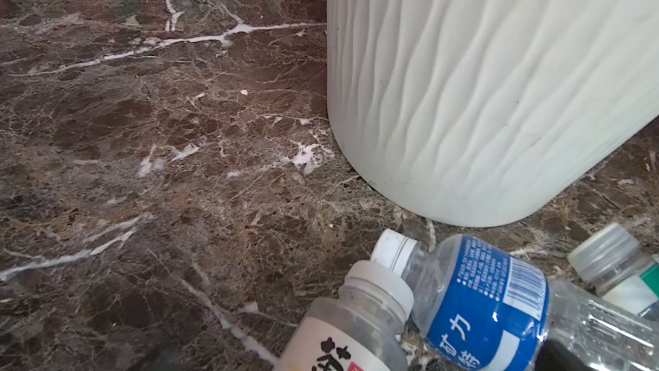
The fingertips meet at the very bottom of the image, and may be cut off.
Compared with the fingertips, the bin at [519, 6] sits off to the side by 6 cm to the right.
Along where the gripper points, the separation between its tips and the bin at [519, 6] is 8 cm.
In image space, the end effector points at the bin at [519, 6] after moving up.
